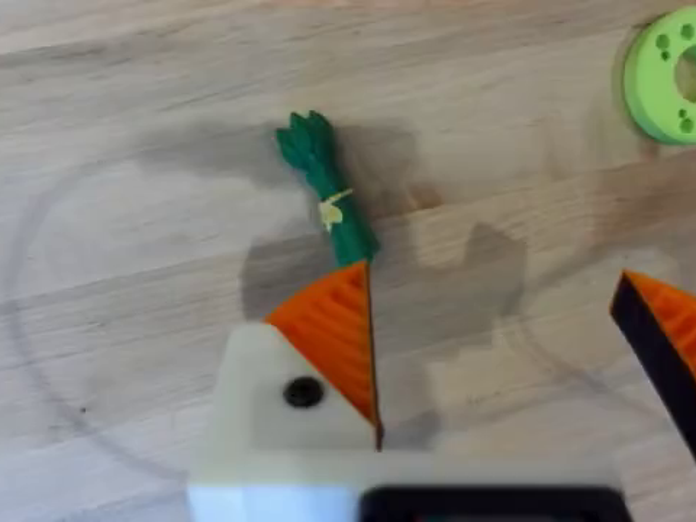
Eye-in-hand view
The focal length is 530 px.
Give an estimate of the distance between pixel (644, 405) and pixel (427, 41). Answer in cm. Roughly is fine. ~31 centimetres.
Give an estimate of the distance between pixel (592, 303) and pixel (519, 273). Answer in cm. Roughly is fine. ~6 centimetres.
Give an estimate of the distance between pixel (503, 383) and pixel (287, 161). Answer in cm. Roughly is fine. ~21 centimetres.
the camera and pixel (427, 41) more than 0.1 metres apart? Yes.
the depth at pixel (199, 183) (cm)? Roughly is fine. ~33 centimetres.
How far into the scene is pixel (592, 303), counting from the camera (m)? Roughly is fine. ~0.37 metres.
